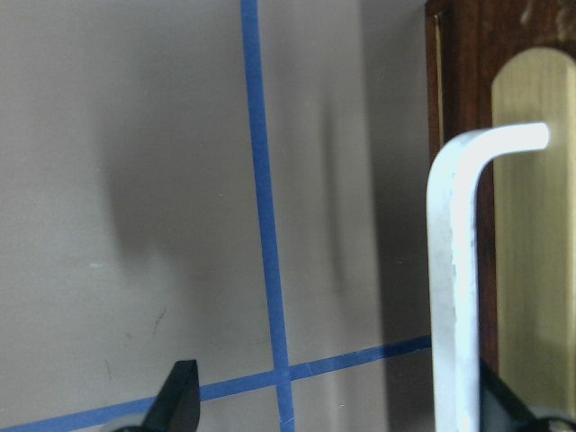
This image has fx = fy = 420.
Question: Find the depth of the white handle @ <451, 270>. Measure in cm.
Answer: approximately 13.3 cm

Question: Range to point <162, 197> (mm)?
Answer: approximately 240 mm

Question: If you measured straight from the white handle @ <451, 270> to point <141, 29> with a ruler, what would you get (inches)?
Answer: approximately 8.0 in

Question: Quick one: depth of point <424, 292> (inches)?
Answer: approximately 11.7 in

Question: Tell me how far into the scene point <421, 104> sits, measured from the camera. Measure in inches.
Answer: approximately 11.1 in

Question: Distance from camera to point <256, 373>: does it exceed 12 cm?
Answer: yes

